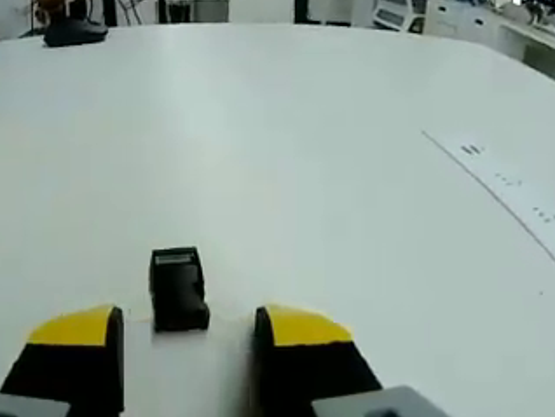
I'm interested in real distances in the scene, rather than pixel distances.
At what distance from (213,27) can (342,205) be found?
48.3 centimetres

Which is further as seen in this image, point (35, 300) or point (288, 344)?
point (35, 300)

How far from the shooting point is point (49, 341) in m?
0.082

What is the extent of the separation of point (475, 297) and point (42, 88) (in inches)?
15.49

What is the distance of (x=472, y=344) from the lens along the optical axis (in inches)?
5.29

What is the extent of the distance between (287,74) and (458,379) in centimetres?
33.2

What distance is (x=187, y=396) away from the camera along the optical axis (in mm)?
109

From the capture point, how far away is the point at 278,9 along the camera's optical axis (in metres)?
1.893

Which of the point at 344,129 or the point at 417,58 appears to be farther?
the point at 417,58

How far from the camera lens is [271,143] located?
249 mm

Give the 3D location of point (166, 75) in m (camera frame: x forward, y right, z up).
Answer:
(0.342, -0.110, 0.134)

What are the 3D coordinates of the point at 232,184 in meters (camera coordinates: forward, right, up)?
(0.207, -0.025, 0.014)

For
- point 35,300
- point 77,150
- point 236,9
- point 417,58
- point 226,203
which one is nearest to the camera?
point 35,300

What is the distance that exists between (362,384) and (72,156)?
216mm

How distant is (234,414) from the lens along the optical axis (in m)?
0.107

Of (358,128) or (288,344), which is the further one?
(358,128)

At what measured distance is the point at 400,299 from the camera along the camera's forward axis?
0.153 meters

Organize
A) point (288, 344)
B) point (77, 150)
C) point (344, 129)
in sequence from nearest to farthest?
point (288, 344)
point (77, 150)
point (344, 129)

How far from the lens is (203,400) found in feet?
0.358

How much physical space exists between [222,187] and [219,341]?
0.316 feet

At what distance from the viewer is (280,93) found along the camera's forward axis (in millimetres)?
325

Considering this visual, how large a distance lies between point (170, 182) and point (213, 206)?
0.033 metres

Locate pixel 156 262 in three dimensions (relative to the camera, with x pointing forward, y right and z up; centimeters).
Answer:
(14.4, -4.9, -2.3)
